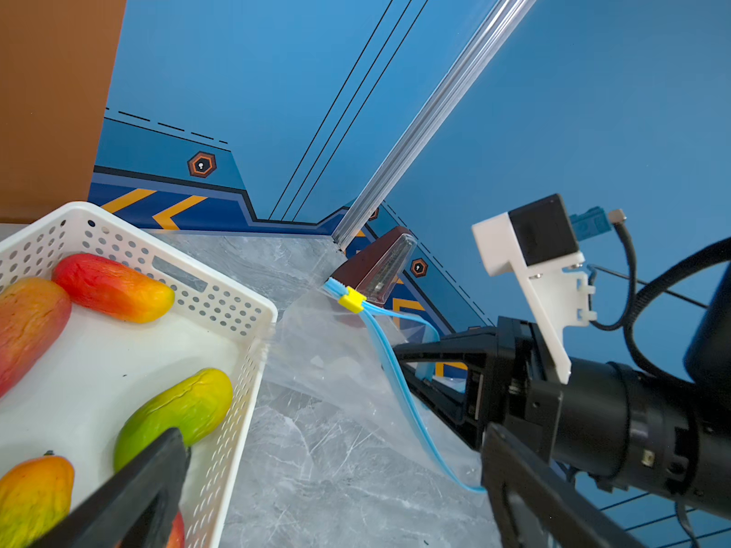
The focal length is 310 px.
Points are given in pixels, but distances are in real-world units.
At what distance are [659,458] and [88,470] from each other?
1.285 feet

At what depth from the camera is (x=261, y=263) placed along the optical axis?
1.873ft

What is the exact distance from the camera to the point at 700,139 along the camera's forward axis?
0.529m

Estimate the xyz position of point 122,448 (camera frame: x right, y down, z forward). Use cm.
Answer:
(-20.5, 13.8, 24.0)

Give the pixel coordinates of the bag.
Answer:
(323, 350)

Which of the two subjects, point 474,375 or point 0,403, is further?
point 0,403

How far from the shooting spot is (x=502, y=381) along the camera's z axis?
187 mm

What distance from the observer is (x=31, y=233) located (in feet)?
0.832

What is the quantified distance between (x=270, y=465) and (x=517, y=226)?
0.347 meters

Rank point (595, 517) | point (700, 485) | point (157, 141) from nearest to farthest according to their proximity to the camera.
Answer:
point (595, 517) < point (700, 485) < point (157, 141)

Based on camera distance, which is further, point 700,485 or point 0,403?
point 0,403

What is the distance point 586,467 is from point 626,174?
0.576 meters

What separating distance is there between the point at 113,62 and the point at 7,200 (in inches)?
8.08

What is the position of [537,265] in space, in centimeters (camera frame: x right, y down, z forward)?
(9.1, -0.4, 17.5)

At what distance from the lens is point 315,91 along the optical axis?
500mm

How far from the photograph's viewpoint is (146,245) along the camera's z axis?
33.6 centimetres

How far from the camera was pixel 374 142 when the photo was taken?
696 millimetres

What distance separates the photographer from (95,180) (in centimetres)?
37.3
